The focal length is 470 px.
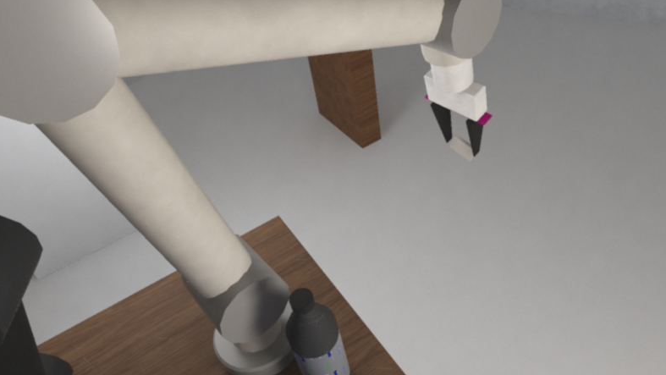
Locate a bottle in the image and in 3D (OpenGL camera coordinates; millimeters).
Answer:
(317, 345), at (-19, -199, -593)

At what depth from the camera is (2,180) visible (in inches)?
62.78

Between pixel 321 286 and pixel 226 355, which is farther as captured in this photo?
pixel 321 286

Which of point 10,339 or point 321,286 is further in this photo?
point 321,286

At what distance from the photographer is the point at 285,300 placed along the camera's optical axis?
2.229 feet

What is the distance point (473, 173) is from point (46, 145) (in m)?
1.57

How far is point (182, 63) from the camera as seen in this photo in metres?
0.44

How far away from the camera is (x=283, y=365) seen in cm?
73.2

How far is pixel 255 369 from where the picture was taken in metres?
0.71

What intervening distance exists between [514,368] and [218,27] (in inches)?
49.57

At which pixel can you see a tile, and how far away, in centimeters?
(462, 147), 91.8 centimeters

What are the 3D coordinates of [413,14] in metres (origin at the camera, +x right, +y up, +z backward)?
(0.101, 0.216, -0.581)

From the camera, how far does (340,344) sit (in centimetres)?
63.8

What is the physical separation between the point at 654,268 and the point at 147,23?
1.64 metres

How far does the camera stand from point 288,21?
0.48 meters

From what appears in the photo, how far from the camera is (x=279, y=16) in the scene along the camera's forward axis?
0.47 m

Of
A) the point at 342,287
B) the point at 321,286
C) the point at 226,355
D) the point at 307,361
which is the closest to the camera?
the point at 307,361

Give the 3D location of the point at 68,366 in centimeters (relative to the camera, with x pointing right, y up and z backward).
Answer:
(-33.6, -22.8, -60.9)

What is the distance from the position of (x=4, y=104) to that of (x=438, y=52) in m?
0.54
